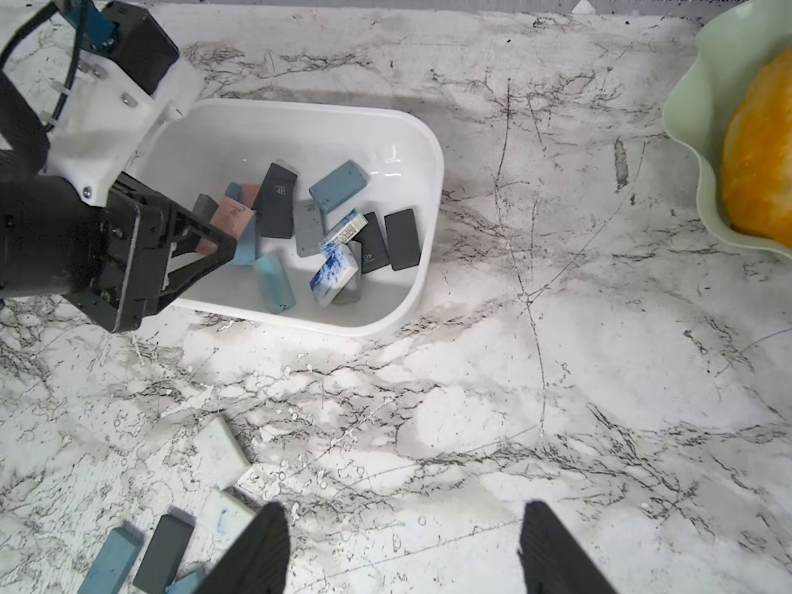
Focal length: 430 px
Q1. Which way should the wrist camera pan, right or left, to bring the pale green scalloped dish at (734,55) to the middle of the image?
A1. right

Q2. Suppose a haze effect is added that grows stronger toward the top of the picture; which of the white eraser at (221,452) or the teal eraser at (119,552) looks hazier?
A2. the white eraser

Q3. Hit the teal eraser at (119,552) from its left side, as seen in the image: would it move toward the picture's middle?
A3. yes

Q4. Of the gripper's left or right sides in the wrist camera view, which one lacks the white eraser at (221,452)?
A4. right

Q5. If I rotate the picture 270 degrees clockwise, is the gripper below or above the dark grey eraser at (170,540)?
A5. above

